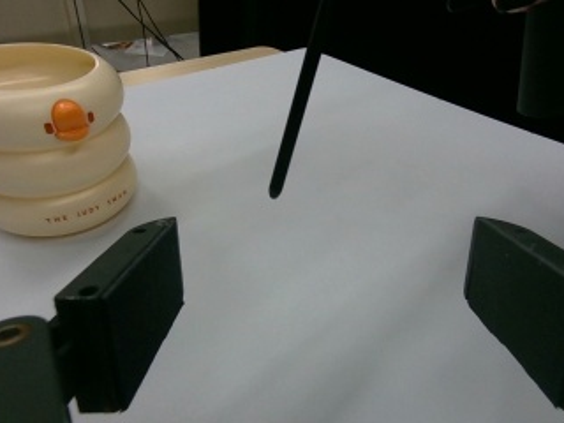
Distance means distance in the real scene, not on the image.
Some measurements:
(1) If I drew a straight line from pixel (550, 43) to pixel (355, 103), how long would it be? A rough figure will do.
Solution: 33 cm
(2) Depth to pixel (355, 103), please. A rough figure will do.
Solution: 49 cm
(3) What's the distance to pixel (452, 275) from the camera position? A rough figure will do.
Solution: 27 cm
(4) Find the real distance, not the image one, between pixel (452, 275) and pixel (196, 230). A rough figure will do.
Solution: 19 cm
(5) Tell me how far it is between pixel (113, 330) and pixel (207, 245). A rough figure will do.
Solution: 20 cm
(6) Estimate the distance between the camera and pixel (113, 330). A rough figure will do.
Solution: 7 cm
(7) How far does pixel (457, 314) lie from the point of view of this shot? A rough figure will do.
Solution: 24 cm
